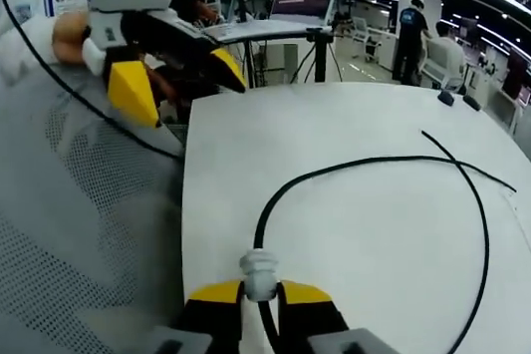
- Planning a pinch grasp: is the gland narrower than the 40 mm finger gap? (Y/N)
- Y
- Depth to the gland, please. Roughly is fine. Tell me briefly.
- Looks like 115 mm.
